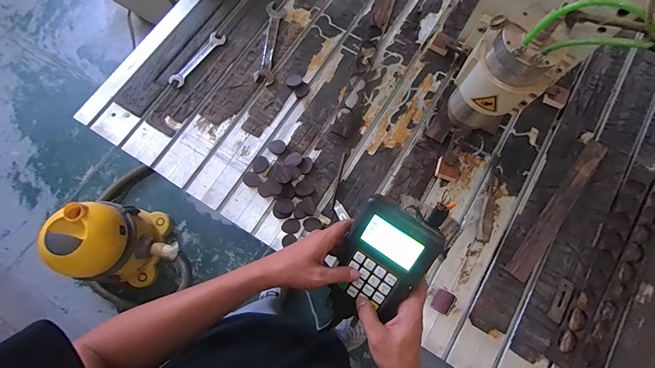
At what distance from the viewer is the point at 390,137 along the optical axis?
81.9 cm

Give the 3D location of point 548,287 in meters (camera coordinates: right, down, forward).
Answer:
(0.500, 0.234, 0.729)

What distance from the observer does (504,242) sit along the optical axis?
0.756 m

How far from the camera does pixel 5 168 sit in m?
1.557

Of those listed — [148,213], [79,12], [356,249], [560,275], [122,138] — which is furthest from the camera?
[79,12]

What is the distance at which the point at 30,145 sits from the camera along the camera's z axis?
1.583 m

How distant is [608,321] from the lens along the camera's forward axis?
708 mm

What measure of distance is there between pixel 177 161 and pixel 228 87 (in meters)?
0.231

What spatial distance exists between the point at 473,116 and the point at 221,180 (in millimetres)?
590

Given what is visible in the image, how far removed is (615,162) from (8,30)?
9.026 ft

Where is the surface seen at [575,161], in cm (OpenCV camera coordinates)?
(61.8, -5.5, 80.2)

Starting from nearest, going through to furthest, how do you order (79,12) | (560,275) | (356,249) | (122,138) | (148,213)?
(356,249) < (560,275) < (122,138) < (148,213) < (79,12)

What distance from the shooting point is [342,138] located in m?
0.811

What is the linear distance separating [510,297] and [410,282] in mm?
476

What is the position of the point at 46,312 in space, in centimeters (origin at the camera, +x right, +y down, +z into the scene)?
(-118.0, 54.0, 135.4)

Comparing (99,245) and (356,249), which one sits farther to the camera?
(99,245)

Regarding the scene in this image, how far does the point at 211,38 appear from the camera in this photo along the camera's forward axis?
2.863 feet

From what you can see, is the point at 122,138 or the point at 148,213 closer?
the point at 122,138

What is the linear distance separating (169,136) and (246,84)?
23.7cm

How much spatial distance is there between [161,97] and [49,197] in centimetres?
115.2

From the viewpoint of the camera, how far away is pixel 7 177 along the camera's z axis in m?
1.564

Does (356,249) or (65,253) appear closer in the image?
(356,249)

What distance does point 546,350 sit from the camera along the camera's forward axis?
2.284 feet
